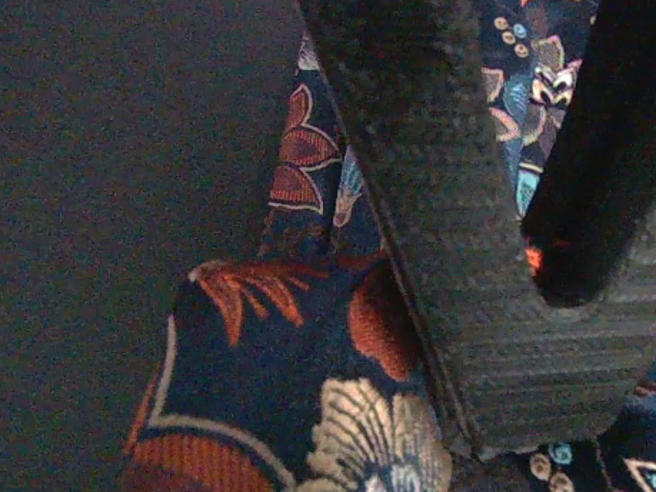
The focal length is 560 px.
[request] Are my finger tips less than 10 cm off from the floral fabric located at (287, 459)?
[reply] Yes
